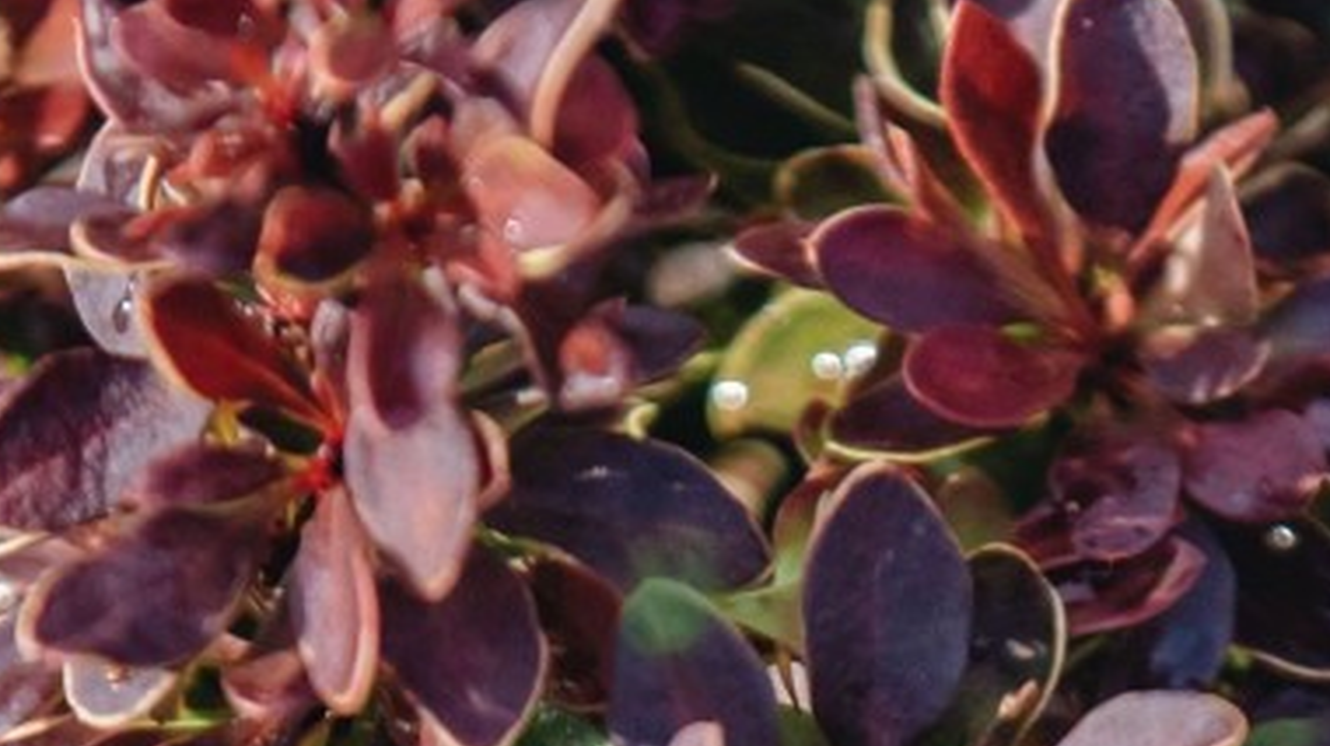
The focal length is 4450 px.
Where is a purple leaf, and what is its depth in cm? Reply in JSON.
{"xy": [411, 432], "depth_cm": 27.5}
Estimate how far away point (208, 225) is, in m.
0.28
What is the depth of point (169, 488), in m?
0.28
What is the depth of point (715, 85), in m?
0.34
